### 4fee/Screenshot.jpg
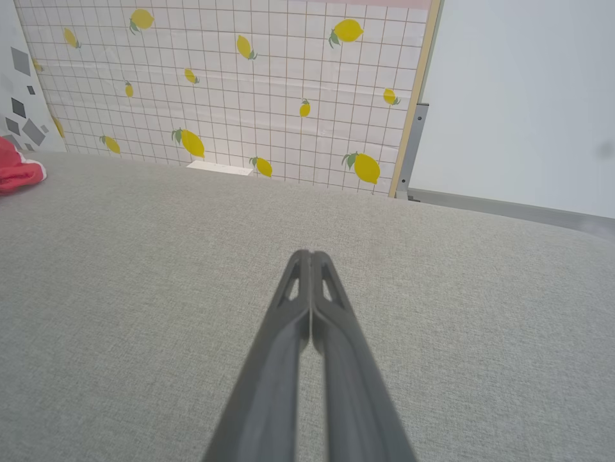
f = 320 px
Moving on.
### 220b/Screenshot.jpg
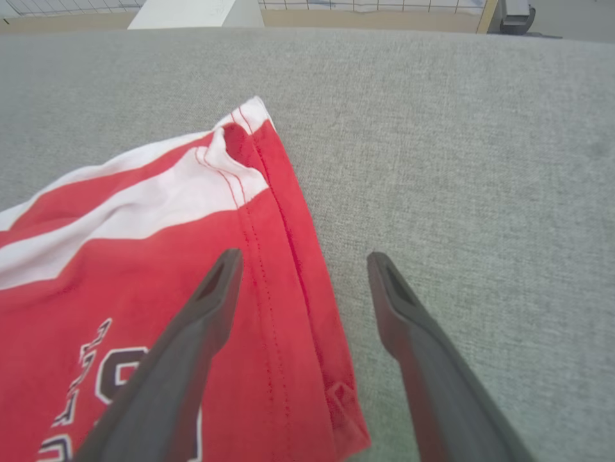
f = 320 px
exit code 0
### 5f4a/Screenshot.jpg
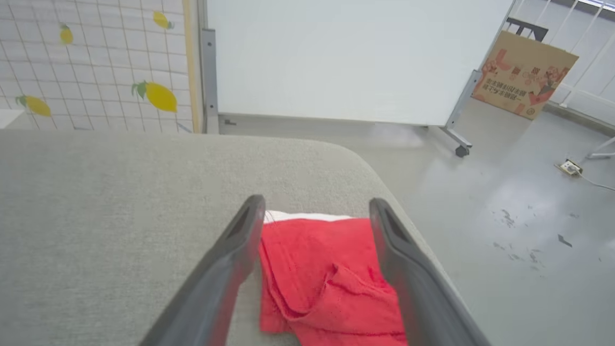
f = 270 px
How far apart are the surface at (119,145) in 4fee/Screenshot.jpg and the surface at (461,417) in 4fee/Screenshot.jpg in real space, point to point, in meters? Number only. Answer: 1.275
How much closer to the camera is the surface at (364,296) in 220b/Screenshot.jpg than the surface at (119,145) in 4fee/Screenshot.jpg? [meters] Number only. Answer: 0.991
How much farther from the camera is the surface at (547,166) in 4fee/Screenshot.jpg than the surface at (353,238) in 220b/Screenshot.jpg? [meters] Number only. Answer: 0.866
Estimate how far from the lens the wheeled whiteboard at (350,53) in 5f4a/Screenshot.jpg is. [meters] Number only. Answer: 1.008
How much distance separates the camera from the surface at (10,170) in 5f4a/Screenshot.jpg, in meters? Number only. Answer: 0.260
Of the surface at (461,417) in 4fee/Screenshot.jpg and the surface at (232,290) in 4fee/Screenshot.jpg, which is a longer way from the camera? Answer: surface at (232,290) in 4fee/Screenshot.jpg
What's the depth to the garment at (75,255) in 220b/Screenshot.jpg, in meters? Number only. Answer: 0.128
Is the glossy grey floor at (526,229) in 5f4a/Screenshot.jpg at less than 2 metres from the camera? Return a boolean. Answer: True
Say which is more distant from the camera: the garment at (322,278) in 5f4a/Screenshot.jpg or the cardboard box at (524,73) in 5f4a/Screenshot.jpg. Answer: cardboard box
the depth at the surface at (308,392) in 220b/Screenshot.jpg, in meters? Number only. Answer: 0.105
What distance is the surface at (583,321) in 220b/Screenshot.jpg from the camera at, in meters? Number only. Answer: 0.120
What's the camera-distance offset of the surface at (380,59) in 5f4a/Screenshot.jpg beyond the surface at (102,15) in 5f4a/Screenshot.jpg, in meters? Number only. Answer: 0.416
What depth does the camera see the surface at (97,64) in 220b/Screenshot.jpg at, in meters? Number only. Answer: 0.228
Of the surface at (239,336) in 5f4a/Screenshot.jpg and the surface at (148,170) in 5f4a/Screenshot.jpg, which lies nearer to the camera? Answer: surface at (239,336) in 5f4a/Screenshot.jpg
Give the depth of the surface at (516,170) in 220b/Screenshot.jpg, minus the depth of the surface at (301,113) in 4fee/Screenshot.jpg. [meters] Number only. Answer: -0.774
